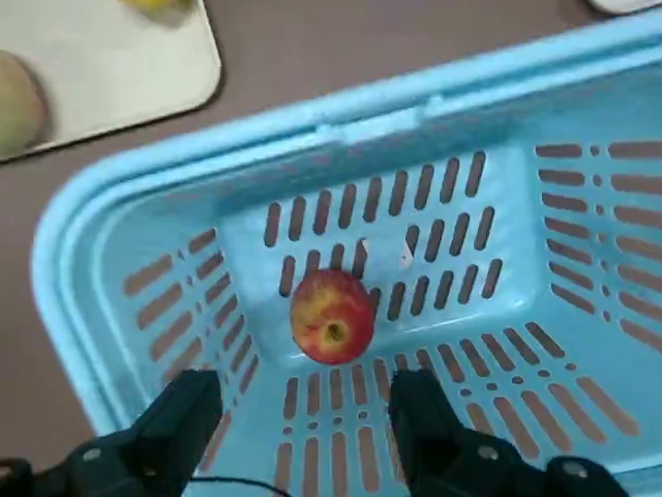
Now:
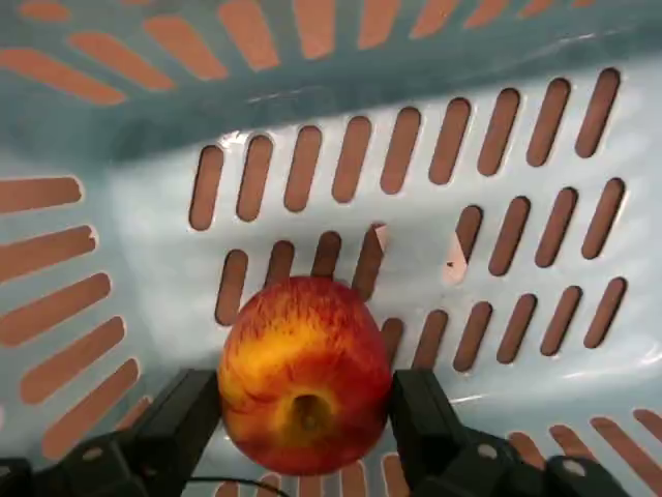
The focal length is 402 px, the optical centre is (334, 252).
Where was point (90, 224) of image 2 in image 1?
[220, 248]
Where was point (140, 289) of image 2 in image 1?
[240, 279]
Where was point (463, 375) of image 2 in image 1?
[416, 316]
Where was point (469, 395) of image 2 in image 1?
[419, 326]
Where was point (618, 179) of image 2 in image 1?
[490, 207]
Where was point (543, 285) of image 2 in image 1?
[455, 265]
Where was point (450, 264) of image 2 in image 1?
[404, 257]
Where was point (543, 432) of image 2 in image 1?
[456, 342]
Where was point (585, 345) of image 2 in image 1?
[483, 297]
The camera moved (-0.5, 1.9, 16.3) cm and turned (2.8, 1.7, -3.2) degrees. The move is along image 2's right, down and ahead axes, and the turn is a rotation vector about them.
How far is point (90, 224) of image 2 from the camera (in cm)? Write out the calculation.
Match in image 1: (220, 248)
Lens distortion: small
Corrected for the turn = (220, 248) rotated by (-2.8, -1.7, 3.2) degrees = (207, 261)
Shift in x = 207 - 90 = 117 px
Pixels from centre = 207 - 334 = -127 px
Depth = (focal length * move right - pixels from centre * move ahead) / shift = (402 * (-0.5) - (-127) * 16.3) / 117 = (-201 - (-2070.1)) / 117 = 1869.1 / 117 = 16.0 cm
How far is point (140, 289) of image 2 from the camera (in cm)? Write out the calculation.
Match in image 1: (240, 279)
Lens distortion: small
Corrected for the turn = (240, 279) rotated by (-2.8, -1.7, 3.2) degrees = (225, 293)
Shift in x = 225 - 140 = 85 px
Pixels from centre = 225 - 334 = -109 px
Depth = (focal length * move right - pixels from centre * move ahead) / shift = (402 * (-0.5) - (-109) * 16.3) / 85 = (-201 - (-1776.7)) / 85 = 1575.7 / 85 = 18.5 cm
